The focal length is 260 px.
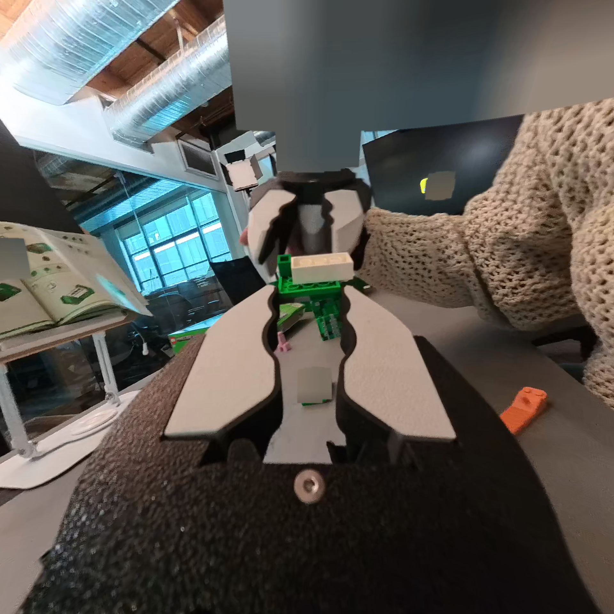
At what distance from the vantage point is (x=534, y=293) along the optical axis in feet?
0.877

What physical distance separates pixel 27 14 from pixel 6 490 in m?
3.104

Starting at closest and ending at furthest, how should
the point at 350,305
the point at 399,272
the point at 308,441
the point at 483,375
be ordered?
the point at 350,305 < the point at 308,441 < the point at 483,375 < the point at 399,272

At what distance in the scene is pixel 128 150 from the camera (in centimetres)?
294.5

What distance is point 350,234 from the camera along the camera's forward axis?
167 millimetres

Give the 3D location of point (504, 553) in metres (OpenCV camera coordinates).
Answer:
(0.032, 0.040, 0.042)

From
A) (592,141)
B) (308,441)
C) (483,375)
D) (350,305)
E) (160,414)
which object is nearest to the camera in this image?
(160,414)

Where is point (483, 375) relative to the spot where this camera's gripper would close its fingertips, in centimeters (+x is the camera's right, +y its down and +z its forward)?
(18.6, 8.2, 12.9)

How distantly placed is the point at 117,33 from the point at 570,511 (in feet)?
10.313

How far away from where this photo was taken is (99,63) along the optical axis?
6.796 feet

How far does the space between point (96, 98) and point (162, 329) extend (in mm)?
2646

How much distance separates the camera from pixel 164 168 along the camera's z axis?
133.57 inches

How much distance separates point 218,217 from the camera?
15.524 ft

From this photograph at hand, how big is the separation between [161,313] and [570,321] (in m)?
4.123

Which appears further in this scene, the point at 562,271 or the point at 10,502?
the point at 10,502

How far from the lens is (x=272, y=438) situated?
266 millimetres

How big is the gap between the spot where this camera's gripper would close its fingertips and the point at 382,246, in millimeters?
196

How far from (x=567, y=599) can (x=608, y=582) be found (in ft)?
0.435

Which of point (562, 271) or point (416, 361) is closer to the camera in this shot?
point (416, 361)

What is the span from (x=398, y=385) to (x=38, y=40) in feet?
10.675

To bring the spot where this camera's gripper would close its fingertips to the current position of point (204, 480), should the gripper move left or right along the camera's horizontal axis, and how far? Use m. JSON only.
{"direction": "left", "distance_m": 0.021}

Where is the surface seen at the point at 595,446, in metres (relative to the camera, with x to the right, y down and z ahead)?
(0.187, 0.090, 0.167)

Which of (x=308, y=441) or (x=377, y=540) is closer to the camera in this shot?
(x=377, y=540)

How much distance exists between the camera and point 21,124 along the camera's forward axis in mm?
2108

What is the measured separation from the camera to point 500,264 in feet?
0.915

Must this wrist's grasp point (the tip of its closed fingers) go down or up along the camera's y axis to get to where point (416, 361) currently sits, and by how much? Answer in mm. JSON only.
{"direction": "down", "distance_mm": 27}

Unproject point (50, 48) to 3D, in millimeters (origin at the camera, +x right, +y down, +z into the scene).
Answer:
(-1877, -1887, 1882)
